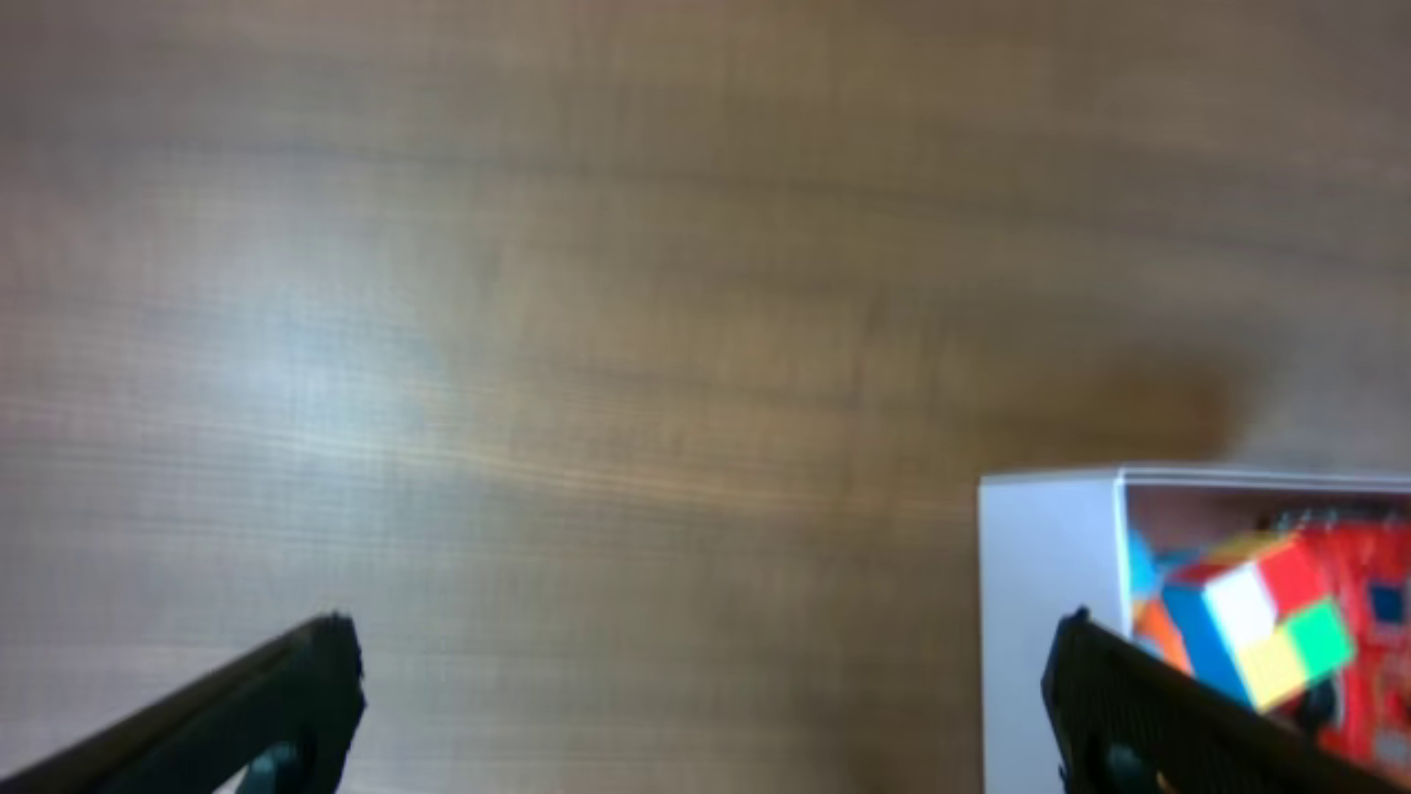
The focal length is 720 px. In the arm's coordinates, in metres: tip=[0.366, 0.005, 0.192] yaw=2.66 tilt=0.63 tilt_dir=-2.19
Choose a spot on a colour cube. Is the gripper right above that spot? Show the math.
Colour cube: pixel (1251, 605)
Spot straight below the gripper: (652, 560)
Error right in the image ≈ 0.224 m
Error up in the image ≈ -0.014 m
Image right, in the arm's axes = (cos(yaw), sin(yaw)) = (cos(2.66), sin(2.66)) = (-0.886, 0.463)
Image up, in the arm's axes = (-sin(yaw), cos(yaw)) = (-0.463, -0.886)
Move = error right × image right + error up × image up = 0.224 × (-0.886, 0.463) + (-0.014) × (-0.463, -0.886) = (-0.192, 0.116) m
New position = tip + move = (0.366, 0.005) + (-0.192, 0.116) = (0.174, 0.121) m
Length of the move = √((-0.192)² + 0.116²) = 0.224 m
Lined up (within 0.02 m)? 0.224 ≥ 0.02, so no
